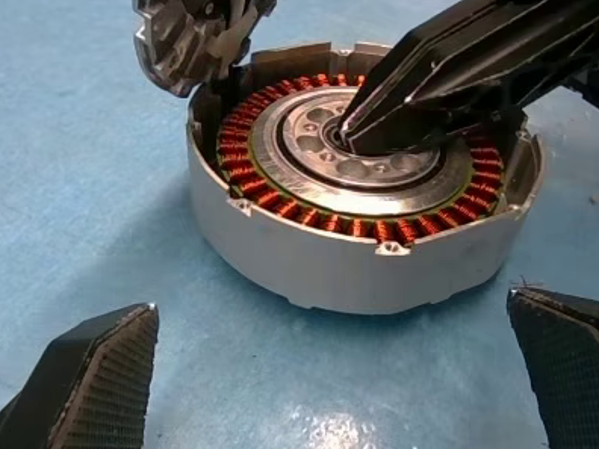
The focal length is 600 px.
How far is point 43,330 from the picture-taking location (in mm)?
135

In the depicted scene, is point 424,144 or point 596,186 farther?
point 596,186

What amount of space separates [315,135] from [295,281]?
40 mm

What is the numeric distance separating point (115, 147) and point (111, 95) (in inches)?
1.03

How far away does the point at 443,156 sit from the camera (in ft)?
0.491

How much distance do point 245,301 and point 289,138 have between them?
0.138ft

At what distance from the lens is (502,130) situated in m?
0.155

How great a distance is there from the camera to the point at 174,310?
14.3cm

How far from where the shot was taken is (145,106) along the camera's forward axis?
0.196m

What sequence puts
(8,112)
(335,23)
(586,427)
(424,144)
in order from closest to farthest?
1. (586,427)
2. (424,144)
3. (8,112)
4. (335,23)

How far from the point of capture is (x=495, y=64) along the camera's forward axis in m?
0.141

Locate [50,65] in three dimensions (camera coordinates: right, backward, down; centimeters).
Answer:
(-8.7, -20.5, -5.6)

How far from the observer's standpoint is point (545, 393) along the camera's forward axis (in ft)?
0.312

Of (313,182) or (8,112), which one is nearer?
(313,182)

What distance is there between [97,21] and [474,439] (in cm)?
19.6

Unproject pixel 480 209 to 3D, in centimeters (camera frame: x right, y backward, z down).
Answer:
(4.2, -14.0, -0.3)

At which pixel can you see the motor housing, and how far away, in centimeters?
[360, 256], 12.2 centimeters

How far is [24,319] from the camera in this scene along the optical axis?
0.448ft
